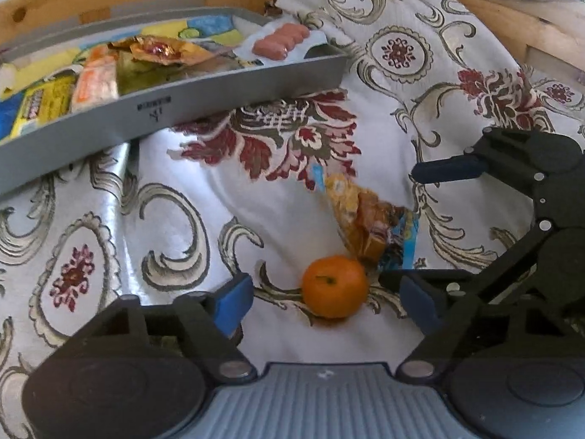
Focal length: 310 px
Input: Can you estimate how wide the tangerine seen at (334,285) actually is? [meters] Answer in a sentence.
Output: Width-wise, the tangerine seen at (334,285) comes in at 0.037 meters.
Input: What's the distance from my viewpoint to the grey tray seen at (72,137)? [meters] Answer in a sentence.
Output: The grey tray seen at (72,137) lies at roughly 0.142 meters from the camera.
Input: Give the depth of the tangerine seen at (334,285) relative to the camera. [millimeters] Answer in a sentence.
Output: From where the picture was taken, the tangerine seen at (334,285) is about 162 millimeters away.
